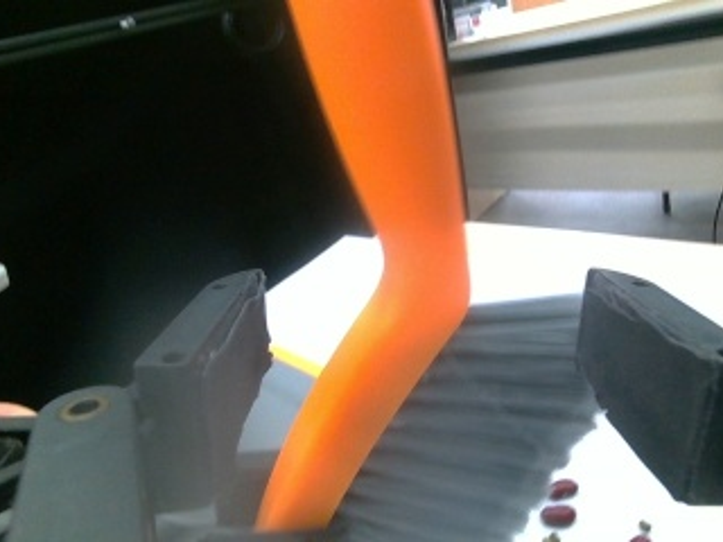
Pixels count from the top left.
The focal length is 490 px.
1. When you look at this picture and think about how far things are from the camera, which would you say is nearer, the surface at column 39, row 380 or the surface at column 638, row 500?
The surface at column 638, row 500
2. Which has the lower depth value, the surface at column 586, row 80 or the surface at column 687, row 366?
The surface at column 687, row 366
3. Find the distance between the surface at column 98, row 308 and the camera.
1.155 meters
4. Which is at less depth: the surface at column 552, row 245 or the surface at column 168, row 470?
The surface at column 168, row 470
